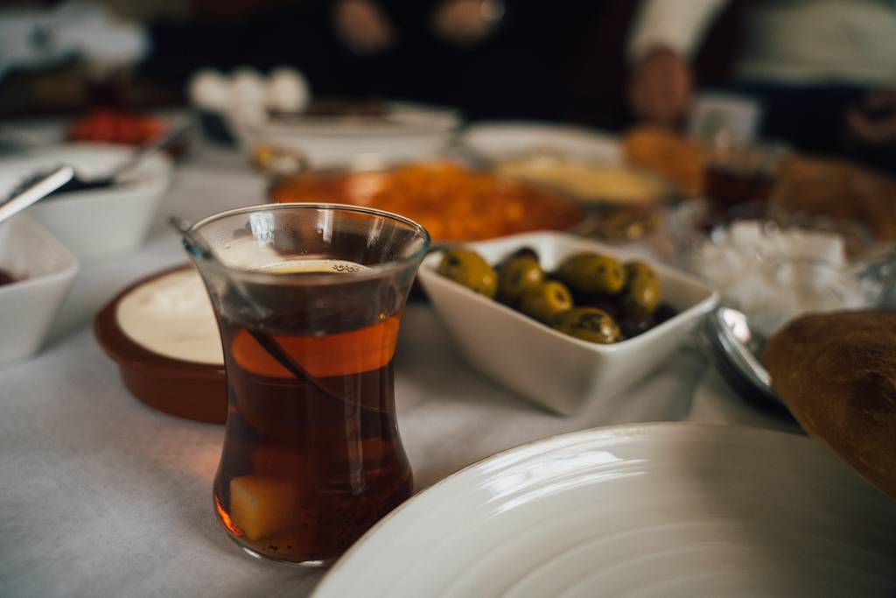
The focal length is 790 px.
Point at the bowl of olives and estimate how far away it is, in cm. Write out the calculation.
Location: (562, 313)
Opposite edges: (427, 294), (694, 327)
Size in the image = sqrt((694 - 427)^2 + (327 - 294)^2) = 269 px
Actual size: about 9.9 cm
Depth = focal length * actual size / size in the image = 790 * 9.9 / 269 = 29.1 cm
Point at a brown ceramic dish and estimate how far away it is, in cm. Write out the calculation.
Location: (163, 370)
Opposite edges: (101, 311), (222, 422)
Size in the image = sqrt((222 - 101)^2 + (422 - 311)^2) = 164 px
Actual size: about 5.5 cm
Depth = focal length * actual size / size in the image = 790 * 5.5 / 164 = 26.5 cm
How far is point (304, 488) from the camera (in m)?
0.213
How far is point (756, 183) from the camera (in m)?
0.463
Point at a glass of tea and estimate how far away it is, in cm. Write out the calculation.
Location: (308, 370)
Opposite edges: (305, 564), (308, 203)
Size in the image = sqrt((308 - 305)^2 + (564 - 203)^2) = 361 px
Actual size: about 9.8 cm
Depth = focal length * actual size / size in the image = 790 * 9.8 / 361 = 21.4 cm
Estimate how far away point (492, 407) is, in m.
0.292
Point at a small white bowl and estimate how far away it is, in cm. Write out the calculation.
Location: (549, 348)
Opposite edges: (438, 313), (682, 340)
Size in the image = sqrt((682 - 438)^2 + (340 - 313)^2) = 245 px
Actual size: about 8.8 cm
Depth = focal length * actual size / size in the image = 790 * 8.8 / 245 = 28.4 cm
